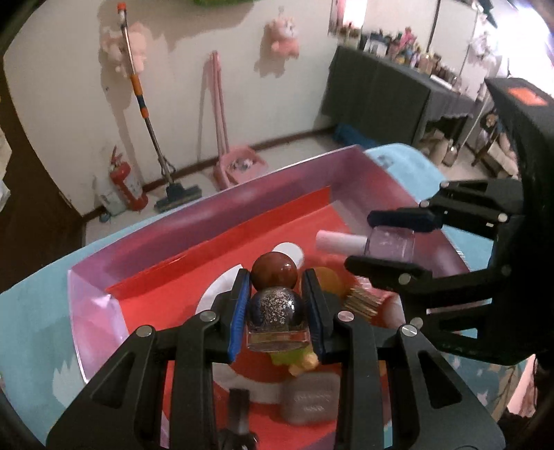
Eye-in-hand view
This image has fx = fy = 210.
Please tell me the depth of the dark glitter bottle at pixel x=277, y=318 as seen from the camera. Roughly 88 millimeters.
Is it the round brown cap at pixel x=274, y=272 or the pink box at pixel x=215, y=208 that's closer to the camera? The round brown cap.
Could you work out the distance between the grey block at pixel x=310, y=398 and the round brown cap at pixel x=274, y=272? Roughly 115 millimeters.
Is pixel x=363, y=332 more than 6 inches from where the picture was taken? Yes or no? No.
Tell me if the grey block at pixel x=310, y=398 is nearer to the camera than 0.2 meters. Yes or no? Yes.
